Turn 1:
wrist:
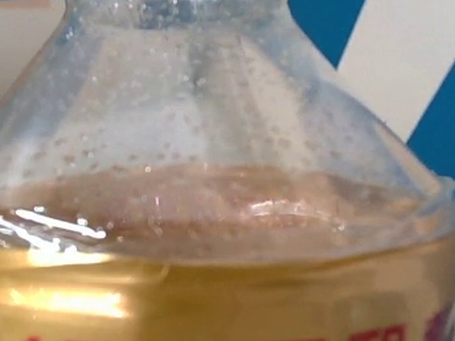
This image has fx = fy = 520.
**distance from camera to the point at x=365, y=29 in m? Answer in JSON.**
{"value_m": 0.57}

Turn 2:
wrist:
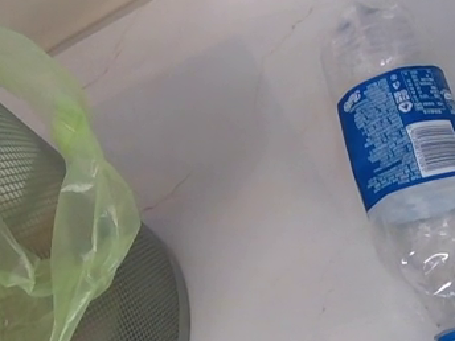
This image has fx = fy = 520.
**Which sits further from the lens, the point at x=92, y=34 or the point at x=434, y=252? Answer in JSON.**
{"value": "point at x=92, y=34"}

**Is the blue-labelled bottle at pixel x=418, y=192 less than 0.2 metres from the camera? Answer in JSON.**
{"value": false}

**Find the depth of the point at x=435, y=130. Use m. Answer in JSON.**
{"value_m": 0.30}

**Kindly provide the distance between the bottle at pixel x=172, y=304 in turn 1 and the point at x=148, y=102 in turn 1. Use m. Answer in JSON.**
{"value_m": 0.03}

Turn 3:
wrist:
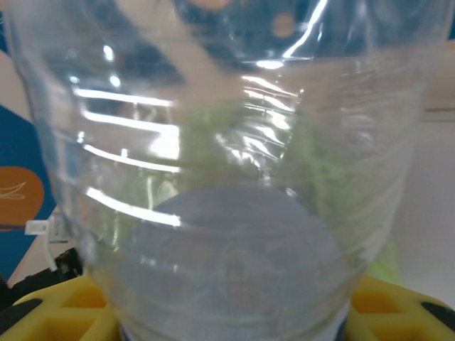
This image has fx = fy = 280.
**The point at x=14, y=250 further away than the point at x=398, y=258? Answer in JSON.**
{"value": true}

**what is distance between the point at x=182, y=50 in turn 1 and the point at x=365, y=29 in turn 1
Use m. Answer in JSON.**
{"value_m": 0.53}

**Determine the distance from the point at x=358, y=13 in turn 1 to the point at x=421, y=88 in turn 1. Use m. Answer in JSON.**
{"value_m": 0.11}

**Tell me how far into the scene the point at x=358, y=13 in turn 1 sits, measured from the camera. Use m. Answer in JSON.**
{"value_m": 0.57}

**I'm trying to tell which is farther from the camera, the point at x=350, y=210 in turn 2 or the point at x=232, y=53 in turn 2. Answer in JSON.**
{"value": "point at x=232, y=53 in turn 2"}

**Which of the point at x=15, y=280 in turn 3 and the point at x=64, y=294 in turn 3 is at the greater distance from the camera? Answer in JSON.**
{"value": "point at x=15, y=280 in turn 3"}

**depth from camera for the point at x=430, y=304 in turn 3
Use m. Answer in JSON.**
{"value_m": 0.06}

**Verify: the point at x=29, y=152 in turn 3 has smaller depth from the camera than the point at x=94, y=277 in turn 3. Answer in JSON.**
{"value": false}

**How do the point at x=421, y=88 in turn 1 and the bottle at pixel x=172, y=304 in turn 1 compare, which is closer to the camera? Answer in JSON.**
{"value": "bottle at pixel x=172, y=304 in turn 1"}

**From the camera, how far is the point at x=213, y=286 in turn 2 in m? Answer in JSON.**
{"value_m": 0.37}

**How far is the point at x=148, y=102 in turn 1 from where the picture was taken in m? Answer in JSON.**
{"value_m": 0.07}

